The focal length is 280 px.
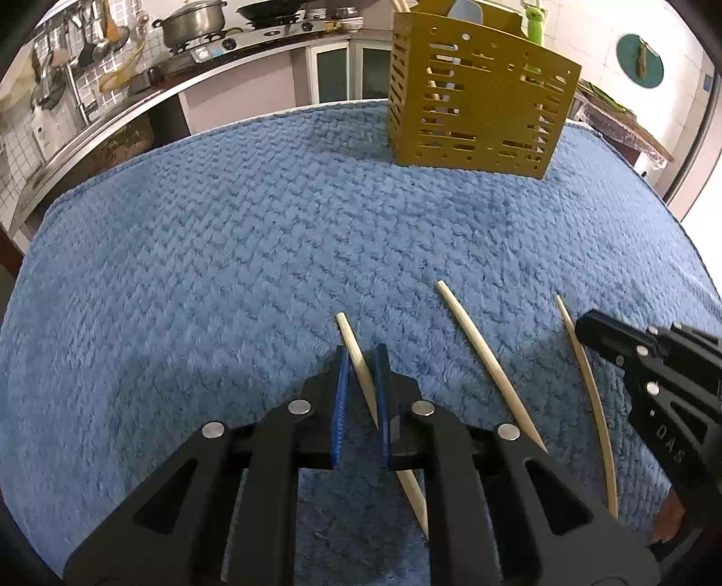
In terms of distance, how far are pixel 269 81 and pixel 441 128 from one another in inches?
40.87

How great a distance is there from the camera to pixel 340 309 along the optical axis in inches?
5.54

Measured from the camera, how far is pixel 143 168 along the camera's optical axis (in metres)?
0.237

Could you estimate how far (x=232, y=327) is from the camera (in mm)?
134

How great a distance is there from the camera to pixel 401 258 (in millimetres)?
161

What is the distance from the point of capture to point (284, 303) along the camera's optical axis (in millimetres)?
142

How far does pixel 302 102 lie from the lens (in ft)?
3.423

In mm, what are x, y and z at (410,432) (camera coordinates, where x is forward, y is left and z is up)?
(69, -14, -40)

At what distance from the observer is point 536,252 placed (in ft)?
0.547

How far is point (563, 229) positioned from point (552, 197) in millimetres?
46

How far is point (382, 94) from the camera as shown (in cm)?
118.5

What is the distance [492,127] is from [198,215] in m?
0.243

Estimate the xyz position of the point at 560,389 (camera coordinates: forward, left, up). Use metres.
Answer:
(0.114, -0.107, -0.055)

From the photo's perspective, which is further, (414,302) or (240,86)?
(240,86)

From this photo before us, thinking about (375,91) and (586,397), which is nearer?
(586,397)

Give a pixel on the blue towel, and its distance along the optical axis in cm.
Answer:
(225, 252), 16.2 cm

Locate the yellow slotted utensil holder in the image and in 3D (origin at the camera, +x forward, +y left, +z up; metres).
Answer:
(479,99), at (0.162, -0.089, 0.142)

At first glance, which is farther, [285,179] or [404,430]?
[285,179]
